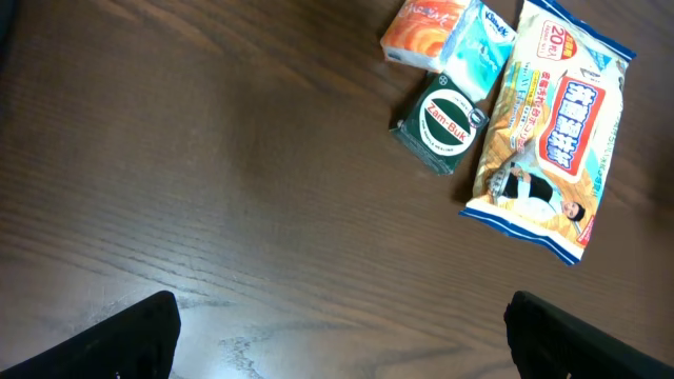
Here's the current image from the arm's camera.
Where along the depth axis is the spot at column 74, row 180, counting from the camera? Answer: Its depth is about 23.5 cm.
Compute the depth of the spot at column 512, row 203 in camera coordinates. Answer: 28.5 cm from the camera.
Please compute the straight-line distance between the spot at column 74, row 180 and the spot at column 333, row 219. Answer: Around 18.9 cm.
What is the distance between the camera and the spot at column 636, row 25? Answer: 38.0 cm or so.
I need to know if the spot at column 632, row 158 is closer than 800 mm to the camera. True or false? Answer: true
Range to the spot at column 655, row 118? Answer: I'd estimate 38.9 cm.
